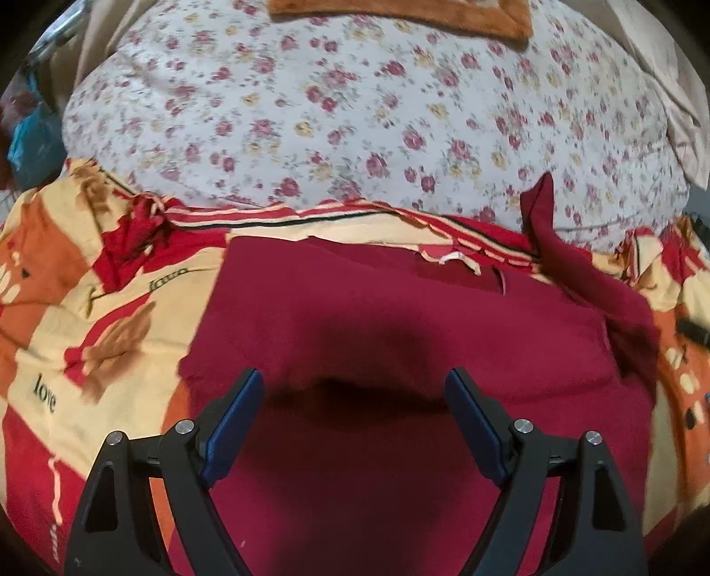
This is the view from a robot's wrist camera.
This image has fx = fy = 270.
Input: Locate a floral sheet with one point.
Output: (355, 111)
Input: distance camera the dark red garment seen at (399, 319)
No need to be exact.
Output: Approximately 20 centimeters.
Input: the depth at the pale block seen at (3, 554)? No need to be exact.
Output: I can't see the pale block here.
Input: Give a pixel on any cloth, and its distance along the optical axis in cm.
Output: (543, 208), 29 centimeters
